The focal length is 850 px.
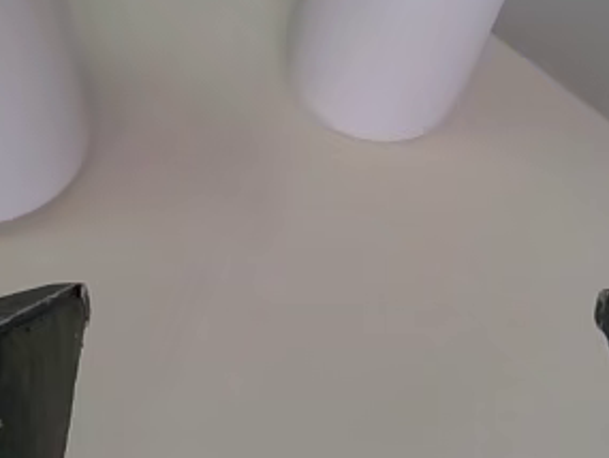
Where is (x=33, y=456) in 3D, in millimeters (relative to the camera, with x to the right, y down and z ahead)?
(-26, 22, 81)

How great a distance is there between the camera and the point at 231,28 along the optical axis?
0.39 meters

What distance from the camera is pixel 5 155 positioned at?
276mm

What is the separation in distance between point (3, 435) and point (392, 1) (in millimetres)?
263

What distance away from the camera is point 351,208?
348 mm

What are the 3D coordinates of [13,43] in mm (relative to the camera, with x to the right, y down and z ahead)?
(-87, -55, 249)

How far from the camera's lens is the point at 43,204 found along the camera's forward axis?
1.023 feet

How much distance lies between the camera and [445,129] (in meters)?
0.39

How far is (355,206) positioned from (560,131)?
0.392ft

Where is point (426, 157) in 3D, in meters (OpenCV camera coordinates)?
(0.053, -0.032, 0.373)

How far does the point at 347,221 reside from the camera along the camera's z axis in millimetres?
344

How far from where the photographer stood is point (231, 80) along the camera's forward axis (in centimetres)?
37.2

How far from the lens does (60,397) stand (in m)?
0.09

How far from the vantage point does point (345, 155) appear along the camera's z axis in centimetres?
36.3

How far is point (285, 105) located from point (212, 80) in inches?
1.33
